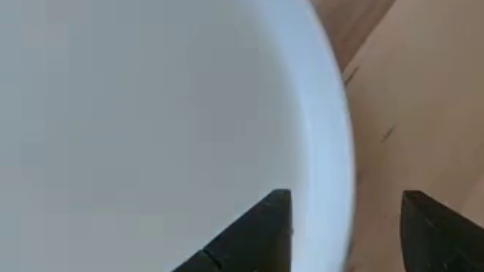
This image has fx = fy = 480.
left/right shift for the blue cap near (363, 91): not in frame
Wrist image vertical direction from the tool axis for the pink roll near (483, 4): no pink roll in view
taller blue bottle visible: no
